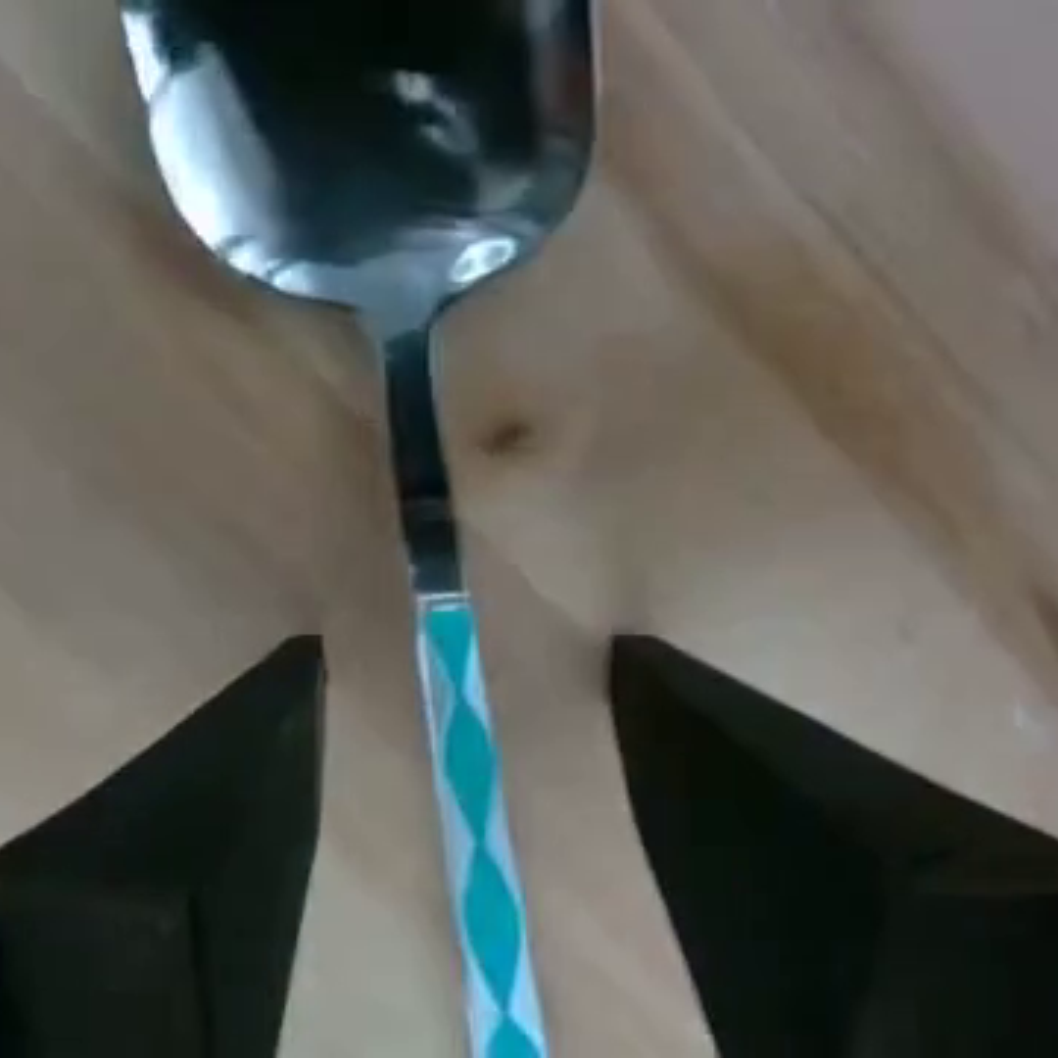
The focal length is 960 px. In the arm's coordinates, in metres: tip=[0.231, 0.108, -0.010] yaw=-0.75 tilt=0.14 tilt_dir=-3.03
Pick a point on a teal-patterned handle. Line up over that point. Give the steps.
Teal-patterned handle: pixel (477, 841)
Going straight down, the gripper lands at: (493, 682)
Error right in the picture: about -0.001 m
Error up in the picture: about -0.019 m
Picture right, in the arm's axes = (cos(yaw), sin(yaw)) = (cos(-0.75), sin(-0.75)) = (0.732, -0.682)
Picture up, in the arm's axes = (-sin(yaw), cos(yaw)) = (0.682, 0.732)
Move = error right * picture right + error up * picture up = -0.001 * (0.732, -0.682) + (-0.019) * (0.682, 0.732) = (-0.014, -0.013) m
Goal = tip + move = (0.231, 0.108) + (-0.014, -0.013) = (0.217, 0.095) m
Length of the move = sqrt((-0.014)^2 + (-0.013)^2) = 0.019 m
Lined up before moving (within 0.02 m)? 0.019 < 0.02, so yes
